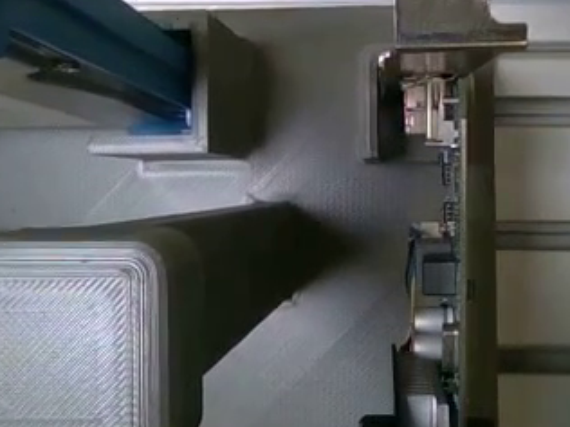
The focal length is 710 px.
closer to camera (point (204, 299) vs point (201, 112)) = point (204, 299)
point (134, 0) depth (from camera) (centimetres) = 23.8
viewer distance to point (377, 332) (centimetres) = 22.2
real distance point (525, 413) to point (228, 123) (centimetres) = 12.9
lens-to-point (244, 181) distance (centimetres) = 22.7
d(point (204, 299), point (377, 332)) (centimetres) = 12.8
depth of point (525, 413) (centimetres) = 22.0
